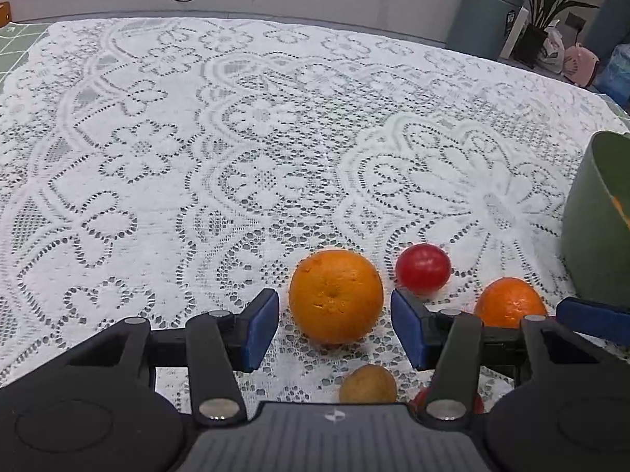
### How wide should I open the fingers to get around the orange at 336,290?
0.045 meters

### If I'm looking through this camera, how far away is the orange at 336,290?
0.172 meters

